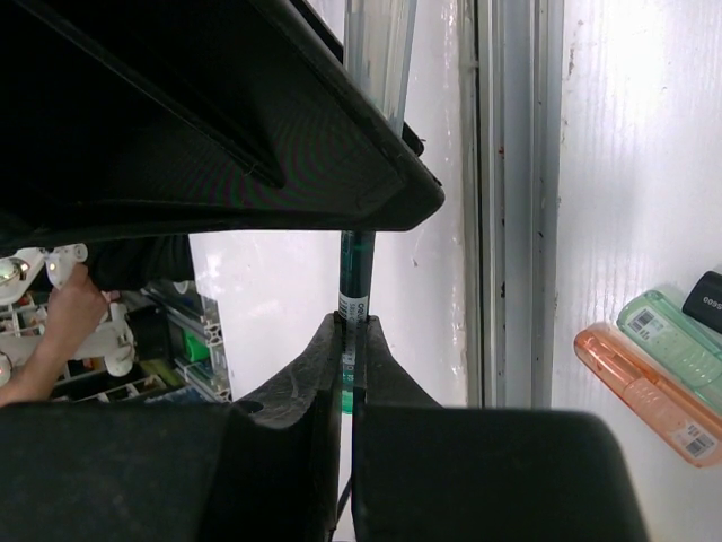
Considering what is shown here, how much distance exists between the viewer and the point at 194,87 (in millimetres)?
72

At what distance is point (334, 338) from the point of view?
119 mm

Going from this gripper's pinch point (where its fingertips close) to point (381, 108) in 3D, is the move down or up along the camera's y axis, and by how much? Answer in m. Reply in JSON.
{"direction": "up", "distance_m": 0.054}

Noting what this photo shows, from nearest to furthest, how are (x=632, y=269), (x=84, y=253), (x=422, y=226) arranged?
(x=632, y=269), (x=422, y=226), (x=84, y=253)

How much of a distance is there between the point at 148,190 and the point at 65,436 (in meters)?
0.06

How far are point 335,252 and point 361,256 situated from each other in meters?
0.32

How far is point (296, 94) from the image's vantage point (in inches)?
3.05

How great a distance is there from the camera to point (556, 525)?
2.9 centimetres

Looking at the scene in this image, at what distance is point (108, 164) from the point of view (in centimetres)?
7.9

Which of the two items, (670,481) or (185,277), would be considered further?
(185,277)

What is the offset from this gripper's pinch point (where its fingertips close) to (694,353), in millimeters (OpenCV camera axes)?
(161, 22, 60)

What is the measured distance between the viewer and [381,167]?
0.09m

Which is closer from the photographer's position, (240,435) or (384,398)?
(240,435)

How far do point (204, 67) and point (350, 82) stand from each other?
2.4 cm

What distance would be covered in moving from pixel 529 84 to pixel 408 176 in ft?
0.68

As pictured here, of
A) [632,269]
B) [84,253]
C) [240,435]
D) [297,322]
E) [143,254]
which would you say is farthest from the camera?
[143,254]

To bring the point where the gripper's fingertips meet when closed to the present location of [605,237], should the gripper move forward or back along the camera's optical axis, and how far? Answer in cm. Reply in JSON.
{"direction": "forward", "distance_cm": 9.3}

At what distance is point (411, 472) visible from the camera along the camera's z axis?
0.100 ft

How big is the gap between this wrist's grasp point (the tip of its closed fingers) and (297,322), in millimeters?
390

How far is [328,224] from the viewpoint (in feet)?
0.32

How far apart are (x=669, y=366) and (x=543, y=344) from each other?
7.8cm

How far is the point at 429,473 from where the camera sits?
0.100 feet

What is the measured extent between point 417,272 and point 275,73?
0.28 m

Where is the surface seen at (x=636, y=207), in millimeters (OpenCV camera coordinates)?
(138, -31, 227)

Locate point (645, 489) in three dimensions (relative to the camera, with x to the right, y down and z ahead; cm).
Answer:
(15.8, 12.8, 25.2)

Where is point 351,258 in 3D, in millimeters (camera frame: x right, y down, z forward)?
(-5, -3, 123)

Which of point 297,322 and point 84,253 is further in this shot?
point 84,253
